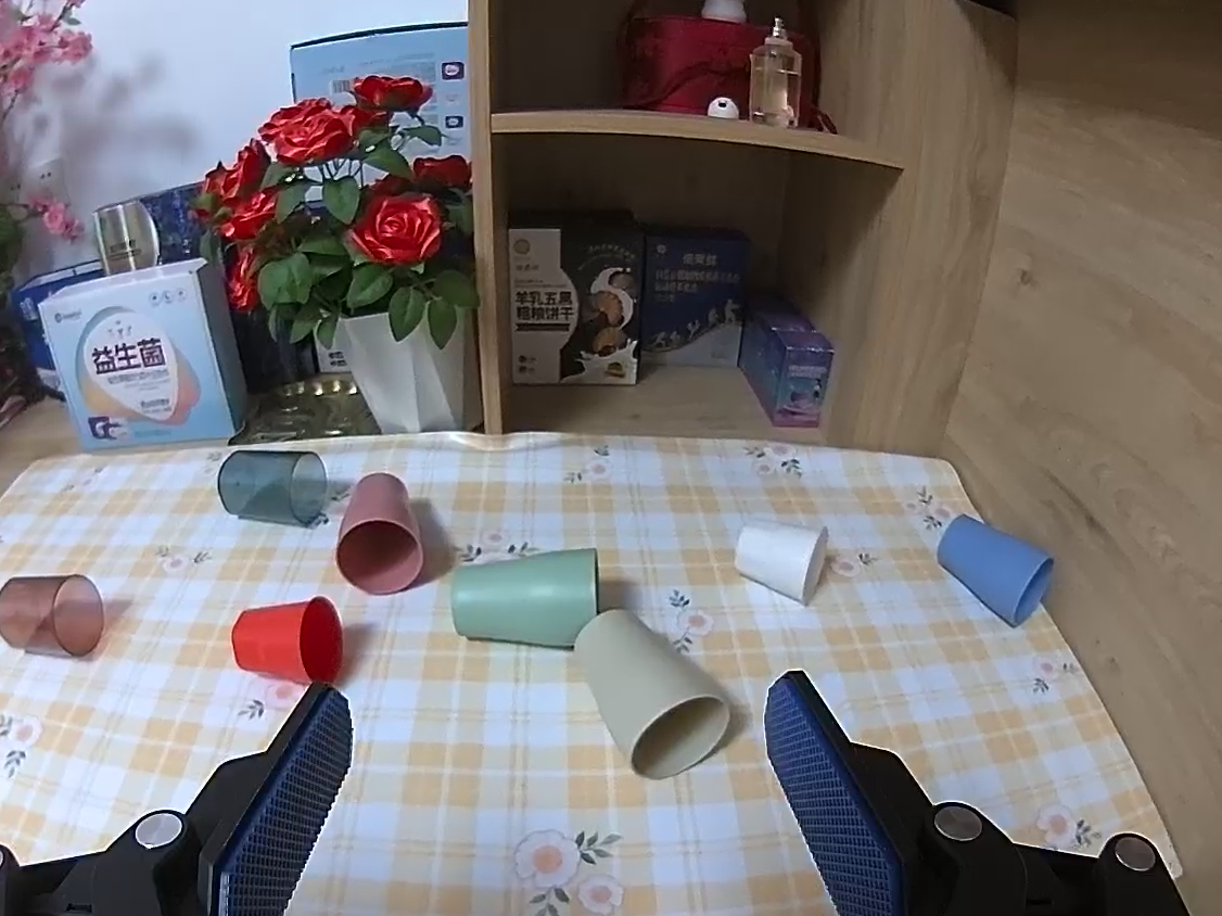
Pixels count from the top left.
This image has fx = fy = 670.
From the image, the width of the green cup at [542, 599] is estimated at 2.4 in.
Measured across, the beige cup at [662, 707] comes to 2.6 in.
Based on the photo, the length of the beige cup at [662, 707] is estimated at 4.7 in.
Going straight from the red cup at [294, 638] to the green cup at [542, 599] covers 6.9 in.
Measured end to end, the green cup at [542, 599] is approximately 4.2 in.
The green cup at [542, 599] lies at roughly 18.4 in from the camera.
